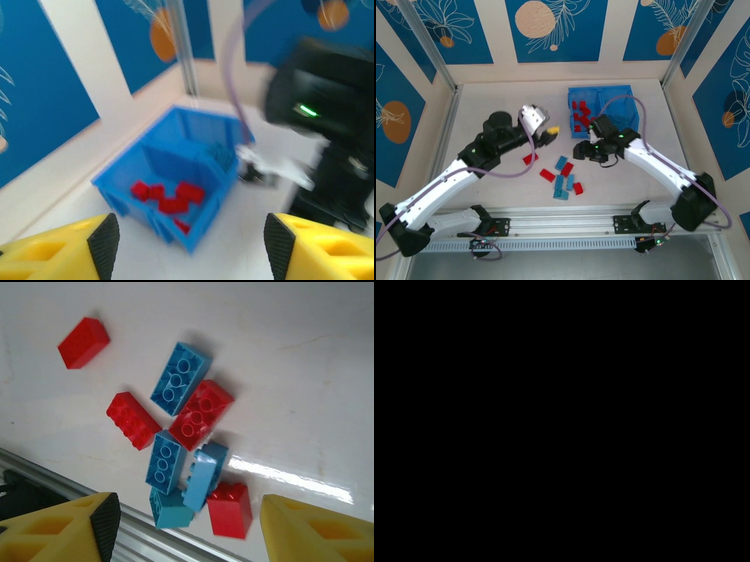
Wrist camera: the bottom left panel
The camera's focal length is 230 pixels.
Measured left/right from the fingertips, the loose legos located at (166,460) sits 2.3 centimeters to the left.
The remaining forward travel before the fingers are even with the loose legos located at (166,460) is 12.9 centimeters.
